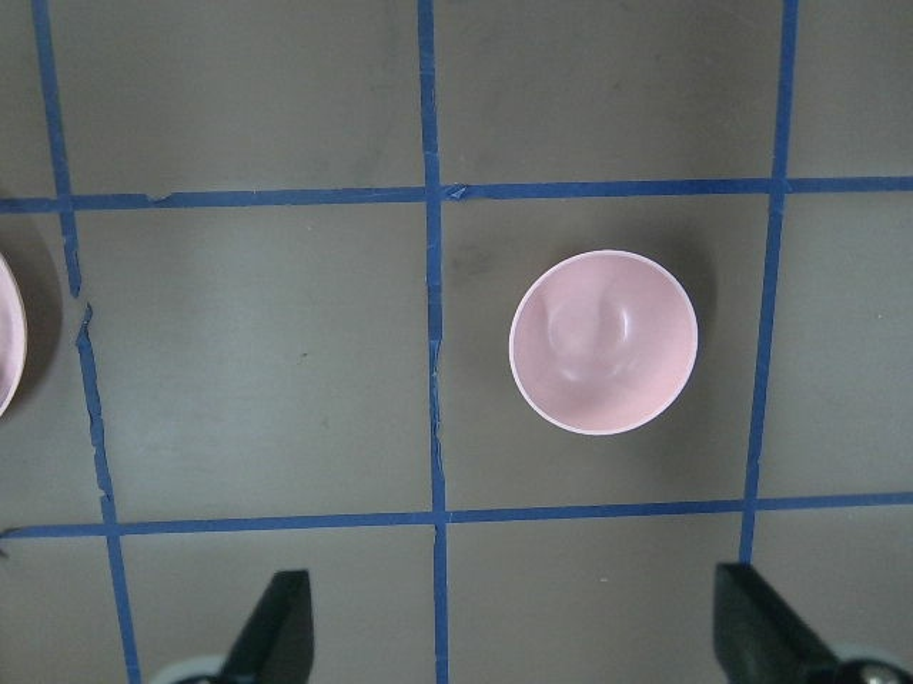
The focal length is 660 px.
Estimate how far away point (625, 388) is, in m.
0.46
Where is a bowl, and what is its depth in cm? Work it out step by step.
Location: (604, 331)
Opposite edges: (603, 251), (603, 433)
Apparent size = 433 − 251 = 182 px
True size ≈ 11.8 cm
Distance from the camera = focal length × true size ÷ apparent size = 660 × 11.8 ÷ 182 = 42.8 cm
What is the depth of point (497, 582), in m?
0.51
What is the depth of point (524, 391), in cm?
42.0
